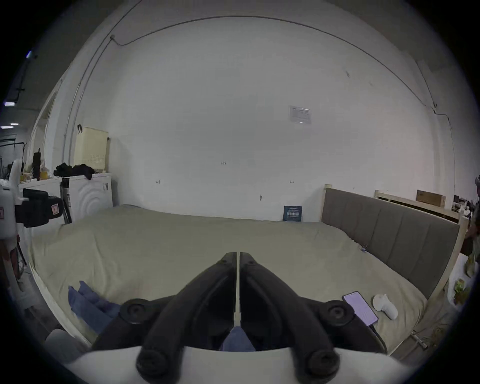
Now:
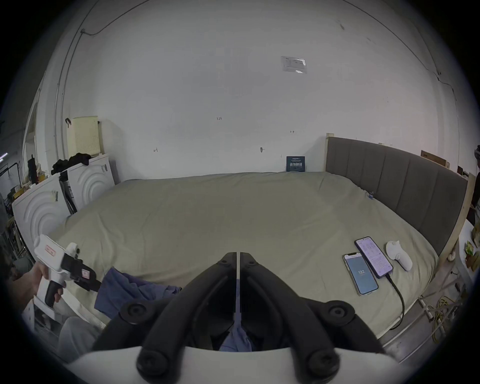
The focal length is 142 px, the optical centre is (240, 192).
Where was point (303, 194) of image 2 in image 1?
[298, 247]
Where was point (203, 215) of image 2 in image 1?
[199, 261]
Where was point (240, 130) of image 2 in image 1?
[242, 177]
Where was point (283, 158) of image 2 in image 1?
[280, 208]
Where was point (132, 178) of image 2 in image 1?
[131, 204]
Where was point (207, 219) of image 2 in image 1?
[202, 266]
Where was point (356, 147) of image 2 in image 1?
[352, 200]
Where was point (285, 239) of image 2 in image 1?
hidden
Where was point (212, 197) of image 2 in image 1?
[208, 242]
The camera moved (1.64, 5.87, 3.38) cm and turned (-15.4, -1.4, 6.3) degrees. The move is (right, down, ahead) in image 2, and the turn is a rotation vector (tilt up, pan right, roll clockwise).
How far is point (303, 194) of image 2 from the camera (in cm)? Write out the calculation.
In image 1: (298, 247)
Lens distortion: too large to triangulate
Depth: about 69.0 cm
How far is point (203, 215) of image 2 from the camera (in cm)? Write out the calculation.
In image 1: (199, 261)
Lens distortion: too large to triangulate
Depth: about 56.5 cm
